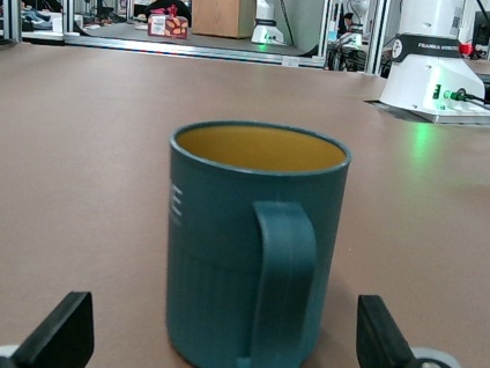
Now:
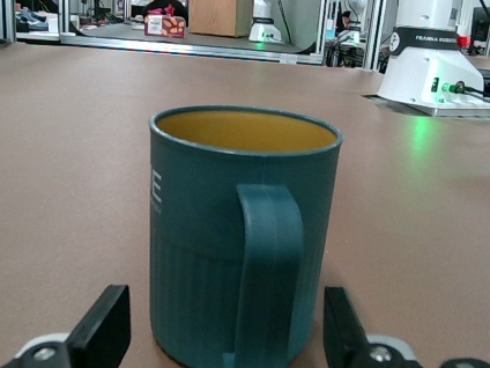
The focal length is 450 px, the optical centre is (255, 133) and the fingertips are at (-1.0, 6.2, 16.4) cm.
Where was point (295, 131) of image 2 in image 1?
[306, 148]
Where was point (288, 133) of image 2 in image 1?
[299, 150]
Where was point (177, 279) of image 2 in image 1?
[194, 287]
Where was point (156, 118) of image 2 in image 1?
[175, 134]
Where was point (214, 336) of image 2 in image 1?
[229, 341]
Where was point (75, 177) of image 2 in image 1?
[87, 182]
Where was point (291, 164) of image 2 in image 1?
[305, 183]
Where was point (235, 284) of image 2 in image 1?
[250, 293]
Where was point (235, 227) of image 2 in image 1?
[251, 241]
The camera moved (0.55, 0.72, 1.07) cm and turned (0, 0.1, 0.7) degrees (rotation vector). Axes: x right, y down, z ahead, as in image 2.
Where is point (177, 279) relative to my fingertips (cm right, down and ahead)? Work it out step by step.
Same point in image 1: (194, 287)
Lens distortion: small
Corrected for the turn = (194, 287) rotated by (0, -0.1, -0.7) degrees = (195, 288)
Parallax in x = 195 − 177 = 18 px
Pixels from centre = 195 − 255 = -60 px
Depth = (focal length × move right − pixels from centre × move ahead) / parallax = (450 × 0.55 − (-60) × 1.07) / 18 = (247.5 − (-64.2)) / 18 = 311.7 / 18 = 17.3 cm
Right of the camera = (x − centre x) × depth / focal length = (177 − 255) × 17.3 / 450 = -3.0 cm
Down from the camera = (y − centre y) × depth / focal length = (279 − 133) × 17.3 / 450 = 5.6 cm
Offset = (right, down, depth) − fingertips = (-3.0, 5.6, 17.3) − (-1.0, 6.2, 16.4) = (-2.0, -0.6, 0.9) cm
If I closed now, would that point be between the fingertips? maybe
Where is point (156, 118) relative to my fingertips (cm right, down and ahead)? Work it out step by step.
Same point in image 1: (175, 134)
Lens distortion: small
Corrected for the turn = (175, 134) rotated by (0, -0.1, -0.7) degrees = (174, 135)
Parallax in x = 174 − 156 = 18 px
Pixels from centre = 174 − 255 = -81 px
Depth = (focal length × move right − pixels from centre × move ahead) / parallax = (450 × 0.55 − (-81) × 1.07) / 18 = (247.5 − (-86.67)) / 18 = 334.17 / 18 = 18.6 cm
Right of the camera = (x − centre x) × depth / focal length = (156 − 255) × 18.6 / 450 = -4.1 cm
Down from the camera = (y − centre y) × depth / focal length = (118 − 133) × 18.6 / 450 = -0.6 cm
Offset = (right, down, depth) − fingertips = (-4.1, -0.6, 18.6) − (-1.0, 6.2, 16.4) = (-3.1, -6.8, 2.2) cm
If I closed now, would that point be between the fingertips? no
